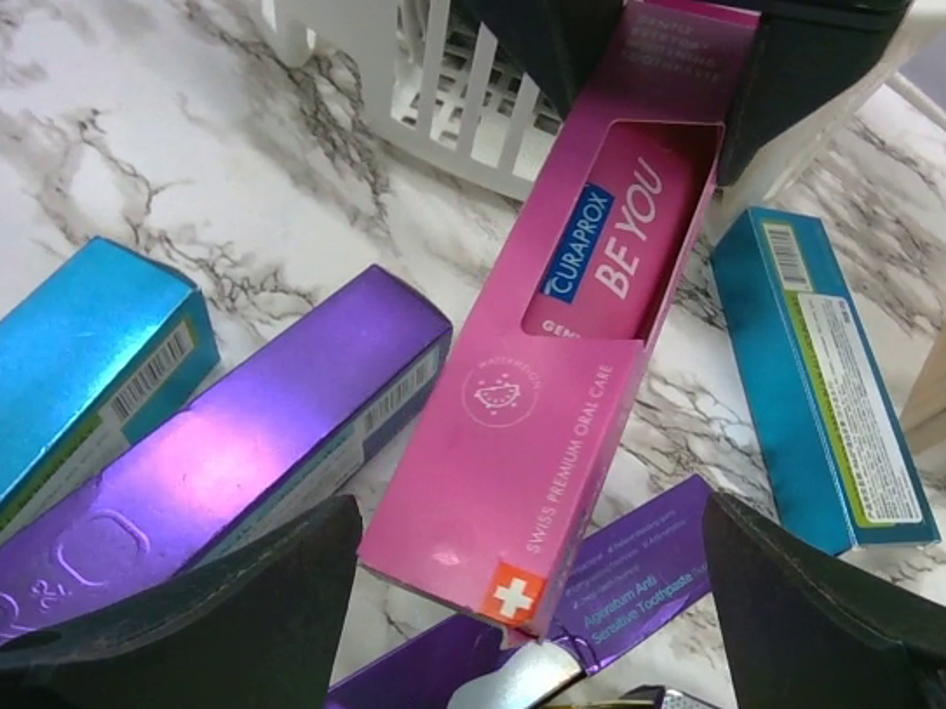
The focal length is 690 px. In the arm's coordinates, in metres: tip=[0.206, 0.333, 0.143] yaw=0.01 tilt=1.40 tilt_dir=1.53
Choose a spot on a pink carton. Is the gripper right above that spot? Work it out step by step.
Pink carton: pixel (483, 514)
Going straight down, the gripper lands at: (527, 512)
Offset right in the picture ~ -0.013 m
Offset up in the picture ~ -0.009 m
Picture right, in the arm's axes = (cos(yaw), sin(yaw)) = (cos(0.01), sin(0.01)) = (1.000, 0.010)
Picture up, in the arm's axes = (-sin(yaw), cos(yaw)) = (-0.010, 1.000)
Move = offset right * picture right + offset up * picture up = -0.013 * (1.000, 0.010) + (-0.009) * (-0.010, 1.000) = (-0.013, -0.009) m
Goal = tip + move = (0.206, 0.333) + (-0.013, -0.009) = (0.193, 0.324) m
Distance to move = sqrt((-0.013)**2 + (-0.009)**2) = 0.016 m
Lined up (within 0.02 m)? 0.016 < 0.02, so yes
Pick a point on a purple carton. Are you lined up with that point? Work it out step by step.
Purple carton: pixel (284, 427)
Going straight down, the gripper lands at: (527, 512)
Offset right in the picture ~ -0.063 m
Offset up in the picture ~ 0.055 m
Picture right, in the arm's axes = (cos(yaw), sin(yaw)) = (cos(0.01), sin(0.01)) = (1.000, 0.010)
Picture up, in the arm's axes = (-sin(yaw), cos(yaw)) = (-0.010, 1.000)
Move = offset right * picture right + offset up * picture up = -0.063 * (1.000, 0.010) + 0.055 * (-0.010, 1.000) = (-0.064, 0.054) m
Goal = tip + move = (0.206, 0.333) + (-0.064, 0.054) = (0.142, 0.387) m
Distance to move = sqrt((-0.064)**2 + 0.054**2) = 0.084 m
Lined up (within 0.02 m)? 0.084 >= 0.02, so no
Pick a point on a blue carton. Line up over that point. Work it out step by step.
Blue carton: pixel (842, 474)
Going straight down, the gripper lands at: (527, 512)
Offset right in the picture ~ 0.162 m
Offset up in the picture ~ 0.068 m
Picture right, in the arm's axes = (cos(yaw), sin(yaw)) = (cos(0.01), sin(0.01)) = (1.000, 0.010)
Picture up, in the arm's axes = (-sin(yaw), cos(yaw)) = (-0.010, 1.000)
Move = offset right * picture right + offset up * picture up = 0.162 * (1.000, 0.010) + 0.068 * (-0.010, 1.000) = (0.161, 0.070) m
Goal = tip + move = (0.206, 0.333) + (0.161, 0.070) = (0.367, 0.403) m
Distance to move = sqrt(0.161**2 + 0.070**2) = 0.176 m
Lined up before moving (within 0.02 m)? 0.176 >= 0.02, so no
